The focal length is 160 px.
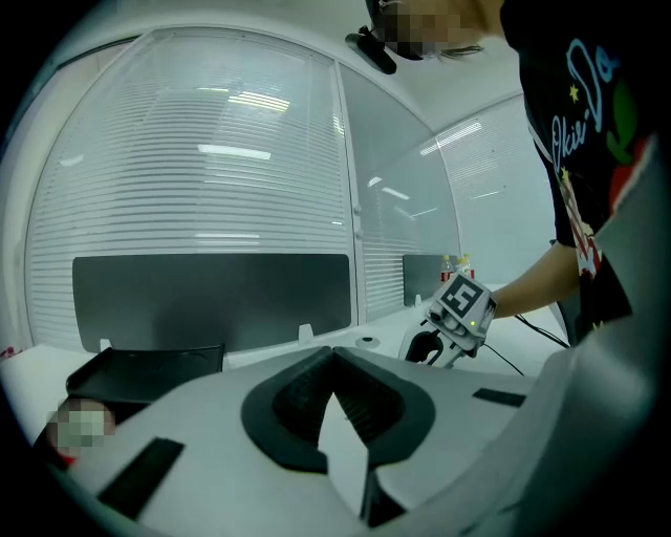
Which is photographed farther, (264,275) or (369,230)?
(369,230)

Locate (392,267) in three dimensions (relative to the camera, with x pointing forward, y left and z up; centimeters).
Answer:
(65.2, -25.4, -1.0)

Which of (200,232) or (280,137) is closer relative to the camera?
(200,232)

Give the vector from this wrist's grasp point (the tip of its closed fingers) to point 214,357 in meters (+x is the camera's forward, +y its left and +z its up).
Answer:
(0.090, 0.201, -0.096)

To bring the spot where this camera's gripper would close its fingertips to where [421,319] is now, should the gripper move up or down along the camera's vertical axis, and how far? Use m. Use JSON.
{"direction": "down", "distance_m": 0.046}

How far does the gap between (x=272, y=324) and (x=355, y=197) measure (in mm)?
513

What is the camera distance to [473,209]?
3.512 ft

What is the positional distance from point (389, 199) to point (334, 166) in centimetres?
30.0

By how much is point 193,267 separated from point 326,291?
342mm

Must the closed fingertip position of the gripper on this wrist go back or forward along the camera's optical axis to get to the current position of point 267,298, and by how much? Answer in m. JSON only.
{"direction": "forward", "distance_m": 0.257}

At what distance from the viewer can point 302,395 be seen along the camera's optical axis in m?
0.06

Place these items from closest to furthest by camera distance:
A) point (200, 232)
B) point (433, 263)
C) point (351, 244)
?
point (200, 232) → point (351, 244) → point (433, 263)

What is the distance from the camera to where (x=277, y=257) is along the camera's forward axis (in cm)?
38.4

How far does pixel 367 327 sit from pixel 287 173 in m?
0.57

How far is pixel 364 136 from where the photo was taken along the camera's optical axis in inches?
25.08

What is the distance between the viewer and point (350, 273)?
53.6 centimetres

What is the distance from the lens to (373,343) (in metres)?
0.40

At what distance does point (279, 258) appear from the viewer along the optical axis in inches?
15.21

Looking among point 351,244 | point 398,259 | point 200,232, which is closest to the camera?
point 200,232

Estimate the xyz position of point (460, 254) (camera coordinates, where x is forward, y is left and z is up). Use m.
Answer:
(1.197, -1.147, 0.101)

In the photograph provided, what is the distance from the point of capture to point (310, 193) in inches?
19.36

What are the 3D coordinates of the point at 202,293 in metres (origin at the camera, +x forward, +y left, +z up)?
(0.289, 0.288, -0.061)

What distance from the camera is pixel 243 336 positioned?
1.089 feet

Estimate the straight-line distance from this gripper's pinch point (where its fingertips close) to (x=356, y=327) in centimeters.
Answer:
44.6

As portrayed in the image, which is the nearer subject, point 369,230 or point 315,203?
point 315,203

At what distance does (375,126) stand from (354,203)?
584 millimetres

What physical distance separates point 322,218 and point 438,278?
76.8cm
